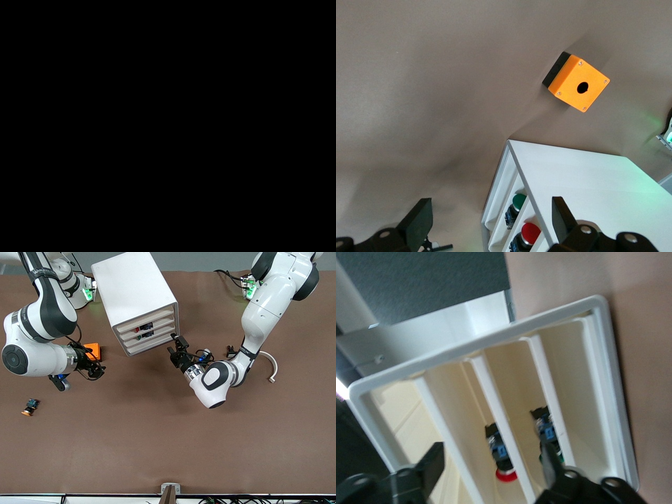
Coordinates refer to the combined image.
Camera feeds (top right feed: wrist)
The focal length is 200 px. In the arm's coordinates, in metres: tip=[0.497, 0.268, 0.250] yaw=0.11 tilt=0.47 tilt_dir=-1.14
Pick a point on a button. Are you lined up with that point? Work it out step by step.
Button: at (529, 231)
Going straight down, the gripper lands at: (475, 88)
Offset right in the image ≈ 0.070 m
Offset up in the image ≈ -0.215 m
Image right, in the arm's axes = (cos(yaw), sin(yaw)) = (cos(0.11), sin(0.11)) = (0.994, 0.110)
Image up, in the arm's axes = (-sin(yaw), cos(yaw)) = (-0.110, 0.994)
Move = offset right × image right + offset up × image up = 0.070 × (0.994, 0.110) + (-0.215) × (-0.110, 0.994) = (0.093, -0.206) m
Goal = tip + move = (0.497, 0.268) + (0.093, -0.206) = (0.590, 0.062) m
Length of the move = √(0.093² + (-0.206)²) = 0.226 m
Lined up (within 0.02 m)? 0.226 ≥ 0.02, so no
